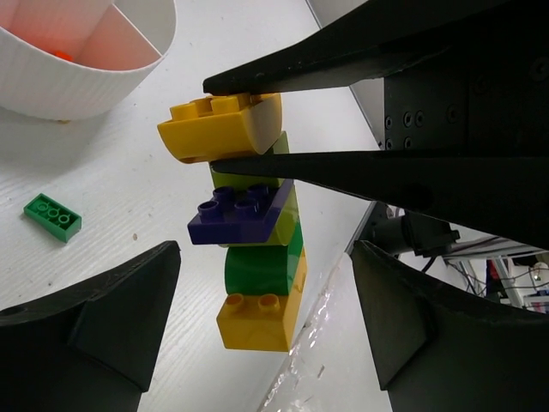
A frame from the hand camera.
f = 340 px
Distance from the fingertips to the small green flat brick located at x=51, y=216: 169 millimeters.
